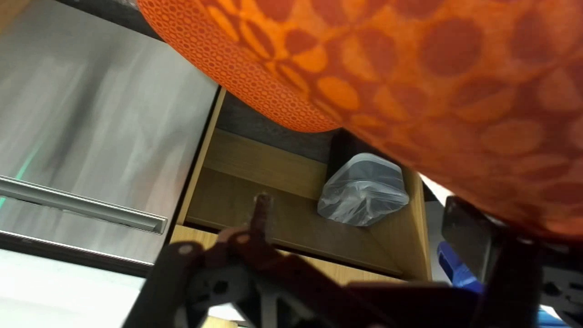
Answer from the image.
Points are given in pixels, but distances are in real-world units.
A straight line from the spot at pixel (87, 58) to the spot at pixel (405, 190) would be 119.3 centimeters long.
The estimated depth of the spot at pixel (282, 194) from the camera is 152.1 centimeters.
The z-distance from the camera to the spot at pixel (87, 58) is 109.4 centimeters.
